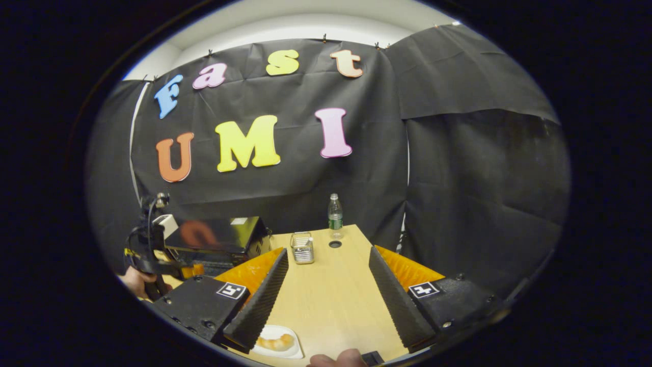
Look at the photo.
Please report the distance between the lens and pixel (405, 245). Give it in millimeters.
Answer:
1014
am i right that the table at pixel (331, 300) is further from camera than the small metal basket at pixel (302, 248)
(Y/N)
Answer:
N.
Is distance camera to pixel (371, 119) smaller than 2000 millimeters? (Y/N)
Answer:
Y.
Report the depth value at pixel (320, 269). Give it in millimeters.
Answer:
488
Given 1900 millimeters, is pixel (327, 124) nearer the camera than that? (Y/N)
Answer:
Y.
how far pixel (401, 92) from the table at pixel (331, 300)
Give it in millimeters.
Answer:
1260
